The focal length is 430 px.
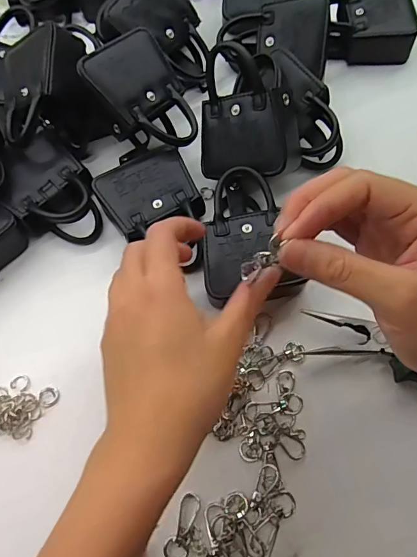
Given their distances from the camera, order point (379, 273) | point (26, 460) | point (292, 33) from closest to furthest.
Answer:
point (379, 273)
point (26, 460)
point (292, 33)

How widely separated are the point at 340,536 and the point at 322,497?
0.91 inches

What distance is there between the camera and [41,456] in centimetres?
30.4

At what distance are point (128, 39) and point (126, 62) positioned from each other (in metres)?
0.02

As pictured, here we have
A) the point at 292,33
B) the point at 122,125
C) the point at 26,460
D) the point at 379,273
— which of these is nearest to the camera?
the point at 379,273

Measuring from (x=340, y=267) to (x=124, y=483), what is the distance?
0.448ft

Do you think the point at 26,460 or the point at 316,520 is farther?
the point at 26,460

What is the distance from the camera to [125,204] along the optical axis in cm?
33.4

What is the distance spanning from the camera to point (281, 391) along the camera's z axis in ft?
0.99

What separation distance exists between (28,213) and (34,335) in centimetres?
9.5

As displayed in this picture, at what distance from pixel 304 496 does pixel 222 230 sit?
18.9cm

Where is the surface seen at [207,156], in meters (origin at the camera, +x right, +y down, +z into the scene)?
(-0.001, -0.099, 0.349)

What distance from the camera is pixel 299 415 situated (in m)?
0.30

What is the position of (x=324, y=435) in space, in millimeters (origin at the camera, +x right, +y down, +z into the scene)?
(79, 107, 292)

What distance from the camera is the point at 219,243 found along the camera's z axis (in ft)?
1.03

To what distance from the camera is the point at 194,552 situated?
272 millimetres

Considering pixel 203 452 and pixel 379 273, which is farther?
pixel 203 452

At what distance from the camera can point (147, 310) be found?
224 mm

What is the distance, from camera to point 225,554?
0.27 metres

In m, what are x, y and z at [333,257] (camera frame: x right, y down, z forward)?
(0.056, -0.009, 0.189)

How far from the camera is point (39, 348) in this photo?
0.33m

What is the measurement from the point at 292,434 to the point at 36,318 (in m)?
0.21
